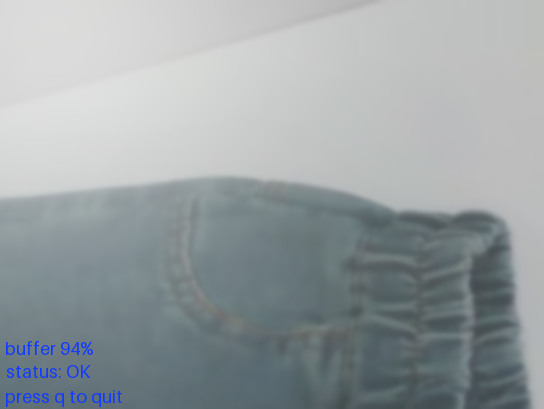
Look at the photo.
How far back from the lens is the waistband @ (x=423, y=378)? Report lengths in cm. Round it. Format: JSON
{"result_cm": 30}
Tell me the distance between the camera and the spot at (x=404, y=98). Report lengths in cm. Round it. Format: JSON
{"result_cm": 40}
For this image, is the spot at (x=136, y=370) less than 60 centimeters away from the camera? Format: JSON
{"result": true}
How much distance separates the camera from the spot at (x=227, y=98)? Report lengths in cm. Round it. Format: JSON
{"result_cm": 44}
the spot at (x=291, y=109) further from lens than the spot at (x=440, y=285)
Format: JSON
{"result": true}
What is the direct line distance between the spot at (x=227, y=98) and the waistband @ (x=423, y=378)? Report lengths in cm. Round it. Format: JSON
{"result_cm": 18}
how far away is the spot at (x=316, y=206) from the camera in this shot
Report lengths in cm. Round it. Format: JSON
{"result_cm": 36}
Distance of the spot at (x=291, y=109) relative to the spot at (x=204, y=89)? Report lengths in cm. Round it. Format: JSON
{"result_cm": 5}
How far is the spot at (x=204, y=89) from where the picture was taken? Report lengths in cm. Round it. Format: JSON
{"result_cm": 45}
